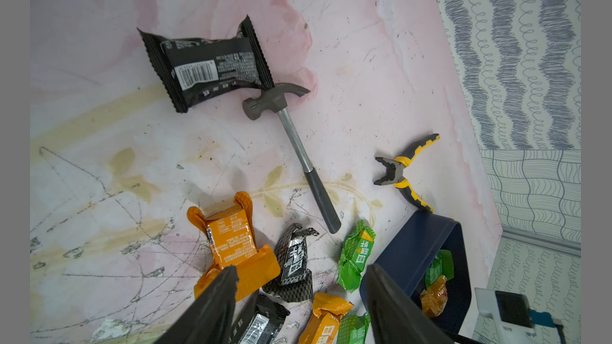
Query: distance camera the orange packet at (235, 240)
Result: 0.161 meters
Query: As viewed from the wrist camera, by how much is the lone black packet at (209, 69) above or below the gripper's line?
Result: 0.085 meters up
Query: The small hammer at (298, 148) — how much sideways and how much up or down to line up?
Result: 0.003 meters left, 0.016 meters up
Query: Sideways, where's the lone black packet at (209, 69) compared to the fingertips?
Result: 0.065 meters left
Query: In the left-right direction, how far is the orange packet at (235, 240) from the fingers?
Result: 0.055 meters left
